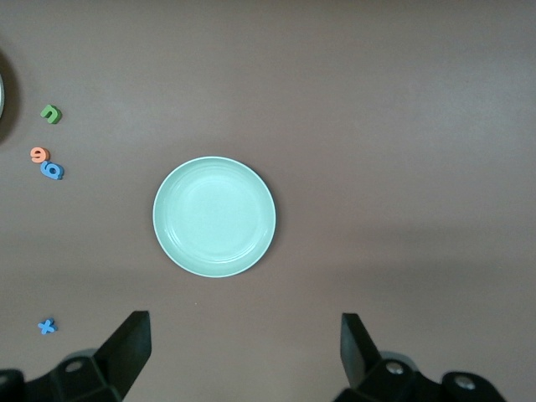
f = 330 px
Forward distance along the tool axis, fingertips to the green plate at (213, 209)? 37.9 centimeters in the pointing direction.
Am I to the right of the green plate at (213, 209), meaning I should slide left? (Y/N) Y
